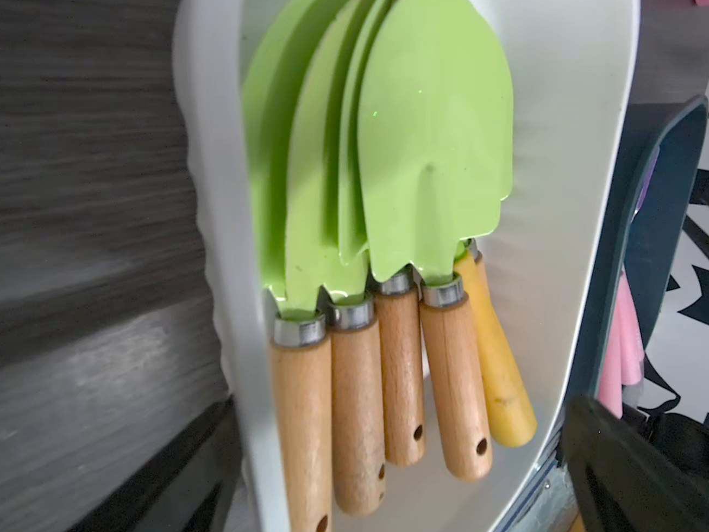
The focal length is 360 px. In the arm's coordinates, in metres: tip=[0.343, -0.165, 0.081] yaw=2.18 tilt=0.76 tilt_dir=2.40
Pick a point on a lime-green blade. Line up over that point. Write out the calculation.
Lime-green blade: pixel (437, 93)
Where the gripper would land: (325, 356)
Offset right in the image: about 0.045 m
Offset up in the image: about 0.076 m
Image right, in the arm's axes = (cos(yaw), sin(yaw)) = (cos(2.18), sin(2.18)) = (-0.572, 0.820)
Image up, in the arm's axes = (-sin(yaw), cos(yaw)) = (-0.820, -0.572)
Move = offset right * image right + offset up * image up = 0.045 * (-0.572, 0.820) + 0.076 * (-0.820, -0.572) = (-0.088, -0.007) m
Target = tip + move = (0.343, -0.165) + (-0.088, -0.007) = (0.255, -0.172) m
Length of the move = sqrt((-0.088)^2 + (-0.007)^2) = 0.088 m
Lined up before moving (within 0.02 m)? 0.088 >= 0.02, so no
